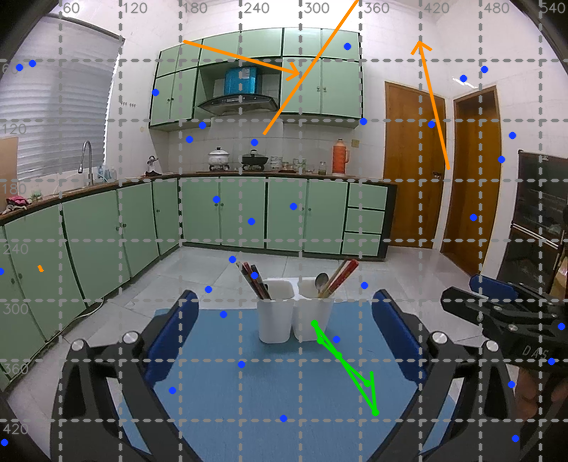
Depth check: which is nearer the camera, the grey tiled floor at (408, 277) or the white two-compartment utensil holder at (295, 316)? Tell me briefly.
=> I'd say the white two-compartment utensil holder.
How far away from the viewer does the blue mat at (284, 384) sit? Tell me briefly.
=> I'd say 0.31 m.
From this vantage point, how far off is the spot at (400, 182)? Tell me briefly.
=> 2.29 m from the camera.
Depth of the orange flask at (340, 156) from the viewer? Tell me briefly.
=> 1.83 m, roughly.
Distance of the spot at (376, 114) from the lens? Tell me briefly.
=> The camera is 2.09 m from the spot at (376, 114).
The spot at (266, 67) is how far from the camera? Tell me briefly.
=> 1.85 m, roughly.
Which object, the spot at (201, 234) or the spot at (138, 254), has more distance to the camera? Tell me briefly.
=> Probably the spot at (201, 234).
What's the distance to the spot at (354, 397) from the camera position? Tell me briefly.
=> That's 0.28 m.
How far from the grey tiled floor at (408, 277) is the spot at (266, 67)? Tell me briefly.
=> roughly 2.56 m
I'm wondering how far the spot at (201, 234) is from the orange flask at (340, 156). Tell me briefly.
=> It's about 1.57 m.
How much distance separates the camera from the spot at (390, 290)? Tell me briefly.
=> 1.52 m, roughly.
